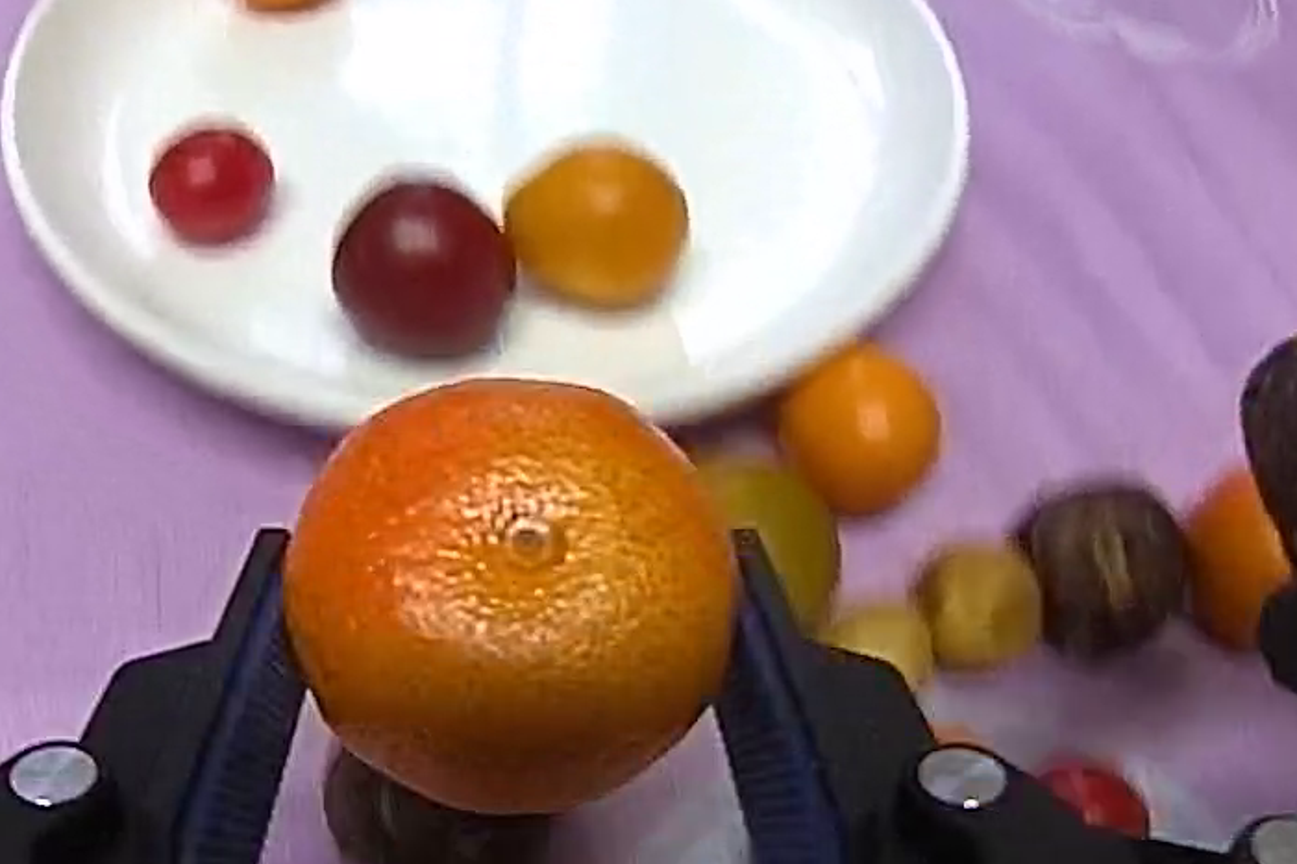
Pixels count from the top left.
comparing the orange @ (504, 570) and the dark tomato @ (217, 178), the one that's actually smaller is the dark tomato.
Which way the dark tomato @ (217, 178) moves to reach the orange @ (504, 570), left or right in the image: right.
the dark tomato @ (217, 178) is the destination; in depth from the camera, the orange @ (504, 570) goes farther
